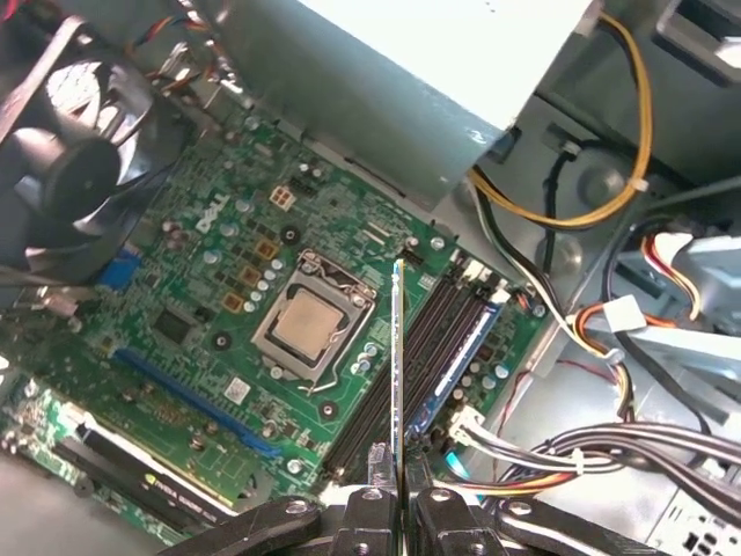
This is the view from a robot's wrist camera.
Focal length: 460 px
Scanning the picture left to right like English text, which would you reach first, the CPU socket or the fan?
the fan

If the fan is tapped gently on its left side as the camera sees it, so it shifts a bit, are the CPU socket and the fan further apart or closer together afterwards?
closer together

If the items were listed from top to bottom as they appear in the image, would the CPU socket come after the fan?
yes

If you ran a tape measure from the lens to each object, which of the CPU socket or the fan would give the larger reading?
the CPU socket

